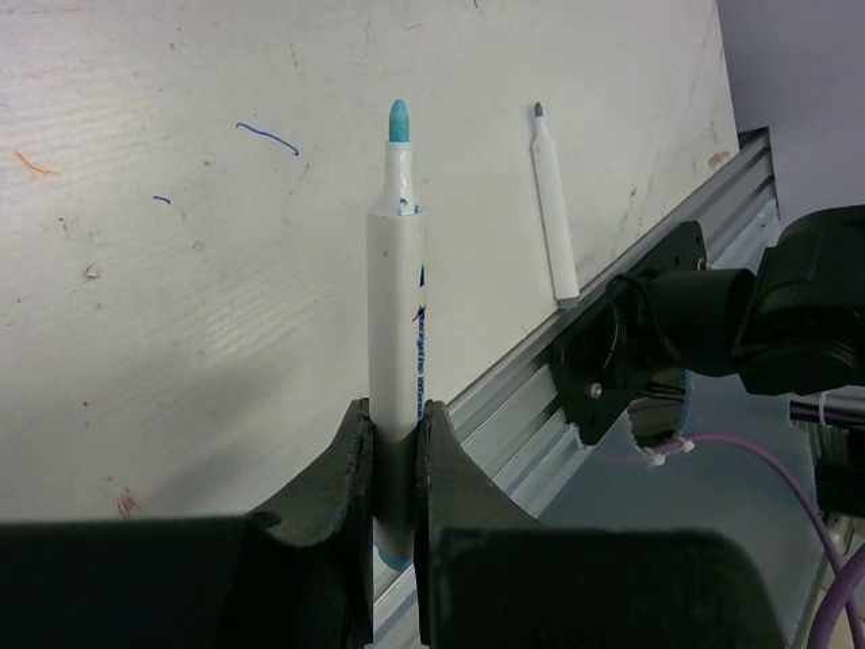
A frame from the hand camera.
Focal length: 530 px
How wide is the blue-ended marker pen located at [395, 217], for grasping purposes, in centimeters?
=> It measures about 1.2 cm.
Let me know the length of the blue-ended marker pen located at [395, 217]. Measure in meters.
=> I'd guess 0.103 m.
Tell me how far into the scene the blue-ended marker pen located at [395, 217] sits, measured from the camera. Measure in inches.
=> The camera is 4.0 in from the blue-ended marker pen located at [395, 217].
